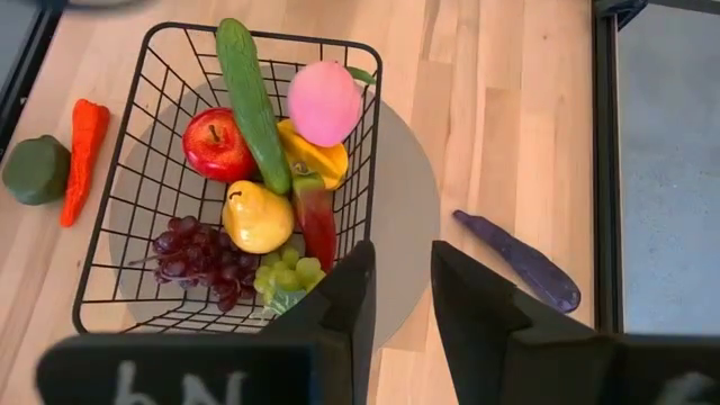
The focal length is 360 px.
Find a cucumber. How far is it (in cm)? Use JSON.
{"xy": [251, 105], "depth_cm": 33.8}
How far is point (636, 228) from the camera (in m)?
1.375
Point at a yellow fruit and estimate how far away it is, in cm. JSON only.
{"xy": [259, 224], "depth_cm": 35.8}
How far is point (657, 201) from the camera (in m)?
1.411
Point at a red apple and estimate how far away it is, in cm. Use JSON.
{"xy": [216, 150], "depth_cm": 36.8}
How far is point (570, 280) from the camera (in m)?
0.399
